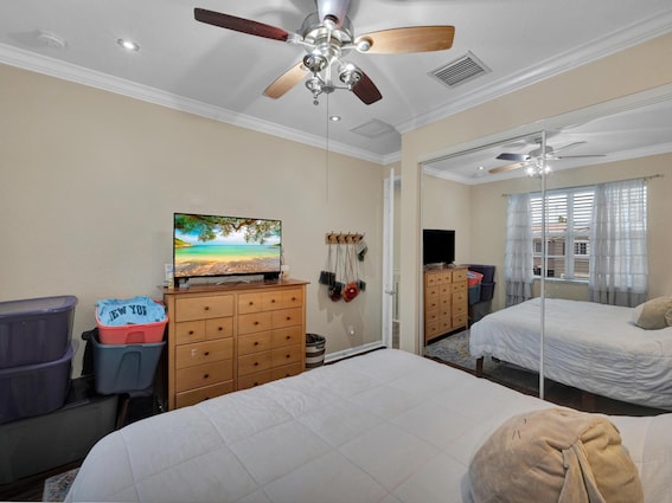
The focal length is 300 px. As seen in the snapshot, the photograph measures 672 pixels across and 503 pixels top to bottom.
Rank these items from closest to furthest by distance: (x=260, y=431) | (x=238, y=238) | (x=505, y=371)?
(x=260, y=431)
(x=505, y=371)
(x=238, y=238)

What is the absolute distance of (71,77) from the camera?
2314 millimetres

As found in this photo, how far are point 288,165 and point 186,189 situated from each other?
1122 mm

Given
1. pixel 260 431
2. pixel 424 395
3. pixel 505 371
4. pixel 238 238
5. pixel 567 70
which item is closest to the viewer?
pixel 260 431

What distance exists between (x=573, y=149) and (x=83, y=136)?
3.63 meters

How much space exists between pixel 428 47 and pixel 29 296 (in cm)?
305

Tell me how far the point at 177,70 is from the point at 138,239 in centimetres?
138

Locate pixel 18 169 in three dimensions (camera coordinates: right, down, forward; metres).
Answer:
(-2.19, -0.57, 2.18)

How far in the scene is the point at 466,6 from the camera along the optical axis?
5.19ft

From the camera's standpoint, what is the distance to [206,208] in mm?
2909

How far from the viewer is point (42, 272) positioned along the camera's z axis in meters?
2.24

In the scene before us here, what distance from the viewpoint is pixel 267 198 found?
3.28 m

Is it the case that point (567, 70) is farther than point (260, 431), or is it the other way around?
point (567, 70)

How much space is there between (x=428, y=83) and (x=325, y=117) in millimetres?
1085

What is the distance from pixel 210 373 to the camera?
2.46m

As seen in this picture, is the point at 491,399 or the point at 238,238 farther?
the point at 238,238

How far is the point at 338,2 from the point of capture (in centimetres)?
141

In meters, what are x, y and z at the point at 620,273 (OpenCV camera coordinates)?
(1.88, 0.15, 1.85)

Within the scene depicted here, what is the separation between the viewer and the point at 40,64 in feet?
7.23

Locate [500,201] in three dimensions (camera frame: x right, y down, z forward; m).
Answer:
(1.42, -0.42, 2.46)

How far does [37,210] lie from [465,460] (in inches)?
119

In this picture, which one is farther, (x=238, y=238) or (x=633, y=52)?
(x=238, y=238)

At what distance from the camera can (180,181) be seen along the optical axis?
277 cm
